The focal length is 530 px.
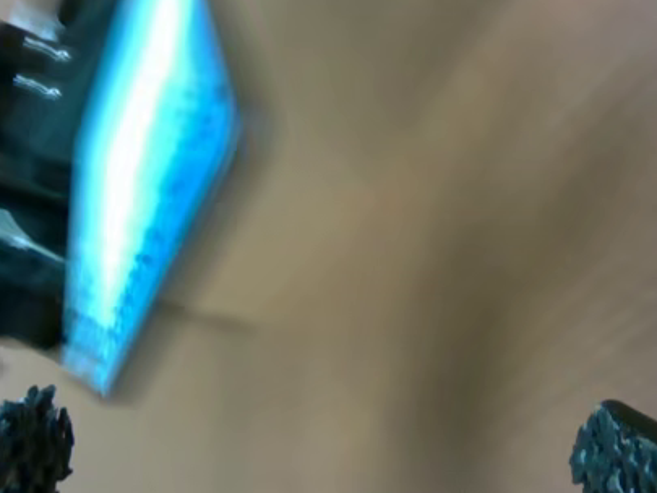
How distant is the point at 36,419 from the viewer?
0.084 m

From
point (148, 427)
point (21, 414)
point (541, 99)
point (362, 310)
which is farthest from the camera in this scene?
point (148, 427)

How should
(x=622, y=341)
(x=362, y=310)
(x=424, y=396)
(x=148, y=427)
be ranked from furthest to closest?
(x=148, y=427)
(x=362, y=310)
(x=424, y=396)
(x=622, y=341)

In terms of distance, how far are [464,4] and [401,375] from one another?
0.319 metres

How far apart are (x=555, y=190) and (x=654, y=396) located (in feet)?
0.423

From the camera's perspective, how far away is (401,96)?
51.8 centimetres

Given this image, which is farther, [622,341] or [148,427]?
[148,427]

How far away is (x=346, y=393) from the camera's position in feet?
1.660

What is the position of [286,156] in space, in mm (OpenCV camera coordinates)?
(-48, -104, 609)

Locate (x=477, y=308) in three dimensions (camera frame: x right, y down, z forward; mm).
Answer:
(102, 43, 360)

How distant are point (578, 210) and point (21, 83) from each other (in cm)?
27.8

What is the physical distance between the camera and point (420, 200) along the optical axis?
17.79 inches

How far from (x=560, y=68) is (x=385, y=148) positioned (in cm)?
21.5

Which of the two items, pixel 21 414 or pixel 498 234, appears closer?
pixel 21 414

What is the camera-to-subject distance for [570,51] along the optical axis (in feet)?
1.071

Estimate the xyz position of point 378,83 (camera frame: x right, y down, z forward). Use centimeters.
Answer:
(5.0, -16.3, 52.0)

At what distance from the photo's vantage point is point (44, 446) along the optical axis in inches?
3.43

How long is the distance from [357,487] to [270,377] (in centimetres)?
23.4

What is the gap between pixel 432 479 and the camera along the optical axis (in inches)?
14.58

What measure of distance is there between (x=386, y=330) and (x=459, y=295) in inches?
3.89

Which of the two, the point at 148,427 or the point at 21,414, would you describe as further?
the point at 148,427

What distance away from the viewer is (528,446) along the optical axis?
301 millimetres

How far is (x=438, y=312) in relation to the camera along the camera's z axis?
0.400 meters
